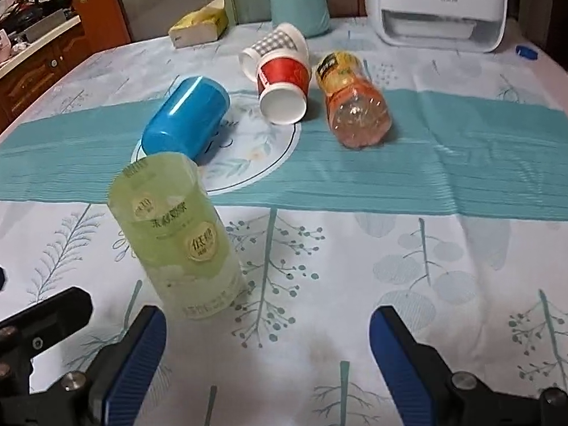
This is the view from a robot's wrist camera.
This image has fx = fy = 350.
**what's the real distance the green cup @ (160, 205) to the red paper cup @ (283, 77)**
~25.2 cm

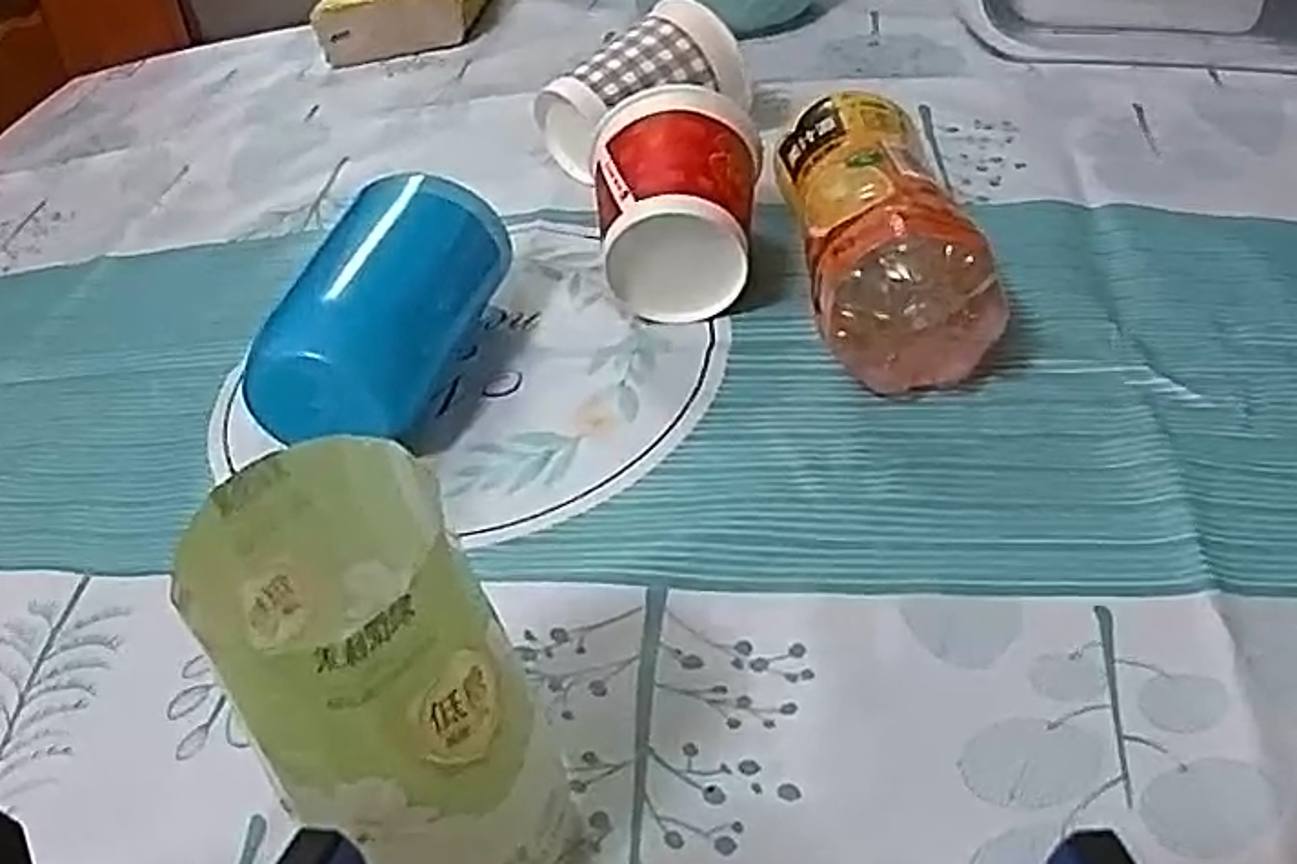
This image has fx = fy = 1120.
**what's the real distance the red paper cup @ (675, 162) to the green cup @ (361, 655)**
~26.4 cm

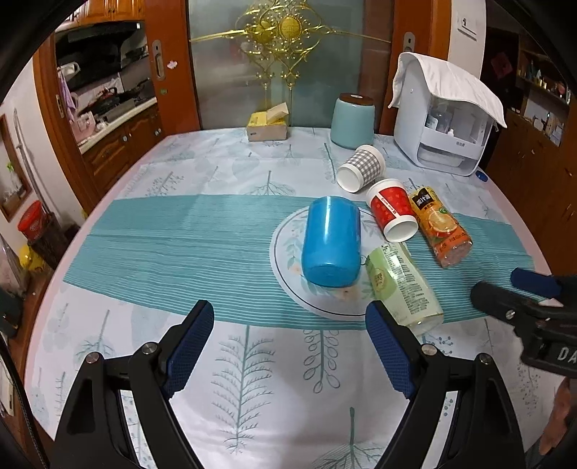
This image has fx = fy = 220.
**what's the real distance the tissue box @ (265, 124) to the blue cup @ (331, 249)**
~42.6 cm

